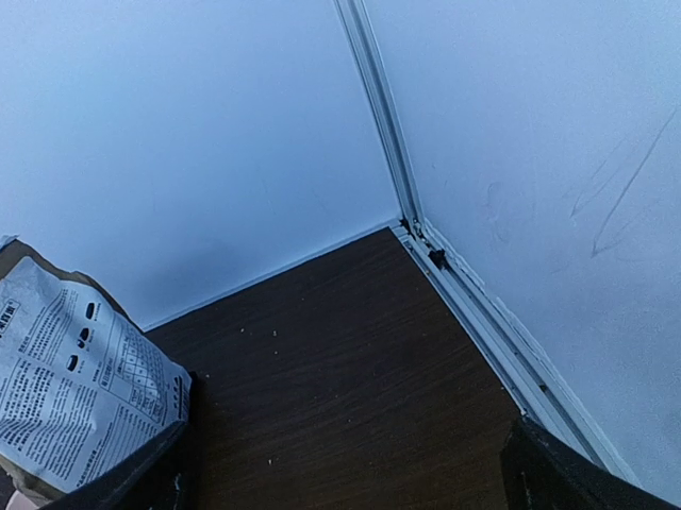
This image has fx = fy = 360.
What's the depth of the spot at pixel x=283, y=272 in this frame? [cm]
58.8 cm
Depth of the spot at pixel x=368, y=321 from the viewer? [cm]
44.5 cm
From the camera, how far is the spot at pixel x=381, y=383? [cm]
36.9 cm
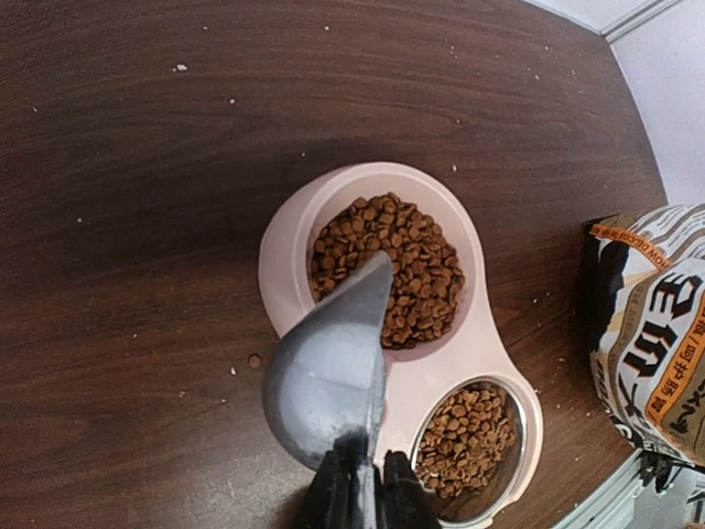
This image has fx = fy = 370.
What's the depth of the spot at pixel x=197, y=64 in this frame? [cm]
24.7 cm
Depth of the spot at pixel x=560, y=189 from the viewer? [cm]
38.0 cm
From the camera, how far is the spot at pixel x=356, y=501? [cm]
7.5 cm
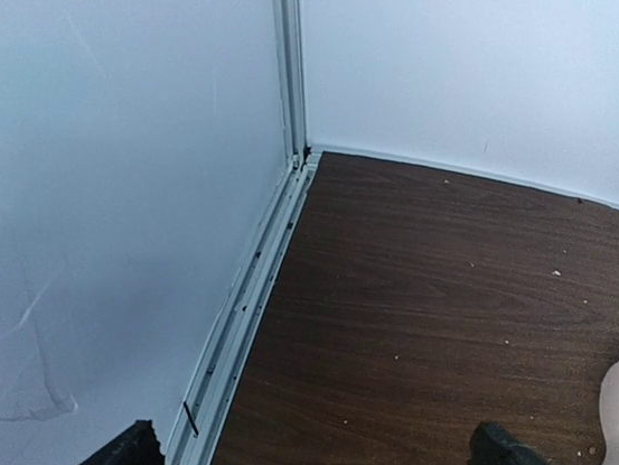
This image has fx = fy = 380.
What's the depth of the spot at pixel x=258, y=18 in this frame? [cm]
41.7 cm
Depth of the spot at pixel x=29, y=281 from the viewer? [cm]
17.3 cm
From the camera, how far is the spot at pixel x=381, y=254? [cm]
45.8 cm
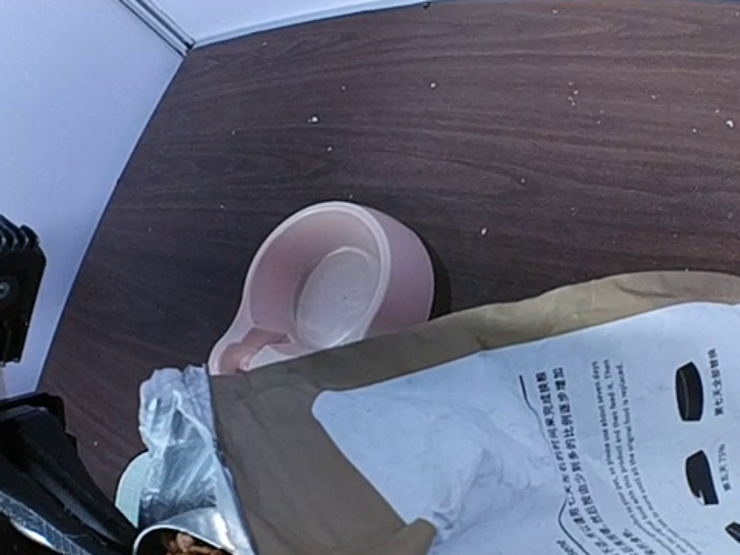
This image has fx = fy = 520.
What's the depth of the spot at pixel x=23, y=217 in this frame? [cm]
65.6 cm
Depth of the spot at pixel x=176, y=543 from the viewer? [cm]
12.9 cm
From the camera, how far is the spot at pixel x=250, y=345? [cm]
41.6 cm
